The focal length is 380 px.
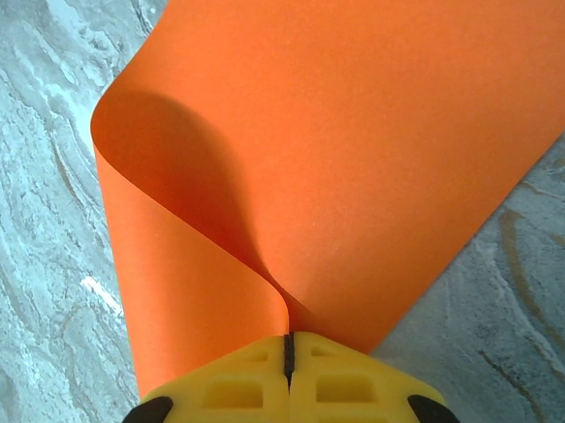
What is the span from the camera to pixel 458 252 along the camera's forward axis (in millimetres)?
78

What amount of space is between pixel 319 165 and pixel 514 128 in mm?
39

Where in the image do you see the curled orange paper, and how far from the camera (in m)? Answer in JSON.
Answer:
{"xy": [361, 124], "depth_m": 0.082}

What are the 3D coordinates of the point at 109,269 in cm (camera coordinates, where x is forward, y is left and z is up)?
(12.2, 5.6, -1.9)

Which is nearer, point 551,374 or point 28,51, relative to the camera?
point 551,374

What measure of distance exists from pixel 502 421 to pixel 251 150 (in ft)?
0.27

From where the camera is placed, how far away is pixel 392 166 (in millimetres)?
80

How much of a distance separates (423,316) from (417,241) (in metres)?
0.02

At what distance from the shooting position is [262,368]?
2.88 inches

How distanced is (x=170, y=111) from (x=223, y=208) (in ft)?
0.10

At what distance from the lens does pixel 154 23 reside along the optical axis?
105 mm

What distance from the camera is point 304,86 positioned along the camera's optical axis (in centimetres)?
8.6

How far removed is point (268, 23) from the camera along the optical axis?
0.288ft

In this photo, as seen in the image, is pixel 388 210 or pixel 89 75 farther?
pixel 89 75

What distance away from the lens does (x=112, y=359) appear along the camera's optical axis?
12.6 centimetres

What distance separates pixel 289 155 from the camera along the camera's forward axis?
3.53 inches

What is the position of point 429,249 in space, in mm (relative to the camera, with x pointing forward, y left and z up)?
(79, -31, -8)

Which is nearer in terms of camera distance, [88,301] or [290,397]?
[290,397]
